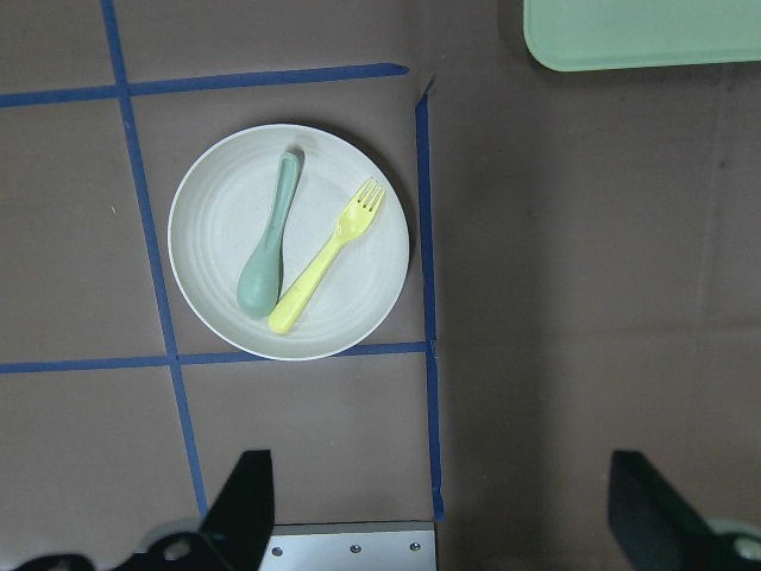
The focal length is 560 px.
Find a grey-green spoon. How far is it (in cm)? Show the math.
Position in the image: (259, 282)
Endpoints: (251, 317), (292, 154)
Apparent span = √((292 - 251)² + (317 - 154)²) = 168 px
Real span ≈ 14.4 cm
Distance from the camera = focal length × real span / apparent span = 560 × 14.4 / 168 = 48.0 cm
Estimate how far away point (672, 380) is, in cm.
50.9
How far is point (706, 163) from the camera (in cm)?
45.2
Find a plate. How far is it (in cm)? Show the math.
Position in the image: (226, 193)
Endpoints: (169, 242), (408, 242)
Apparent span = 408 - 169 = 239 px
Real span ≈ 20.0 cm
Distance from the camera = focal length × real span / apparent span = 560 × 20.0 / 239 = 46.9 cm
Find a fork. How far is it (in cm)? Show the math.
Position in the image: (360, 211)
Endpoints: (275, 332), (380, 183)
Apparent span = √((380 - 275)² + (332 - 183)²) = 182 px
Real span ≈ 15.8 cm
Distance from the camera = focal length × real span / apparent span = 560 × 15.8 / 182 = 48.6 cm
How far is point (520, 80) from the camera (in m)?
0.434
